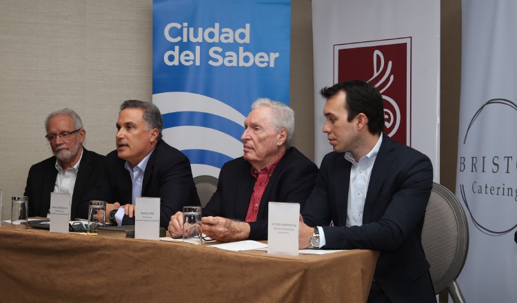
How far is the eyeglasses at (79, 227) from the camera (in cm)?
247.5
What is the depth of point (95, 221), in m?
2.414
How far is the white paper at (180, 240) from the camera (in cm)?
221.9
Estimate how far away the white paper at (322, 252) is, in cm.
192.6
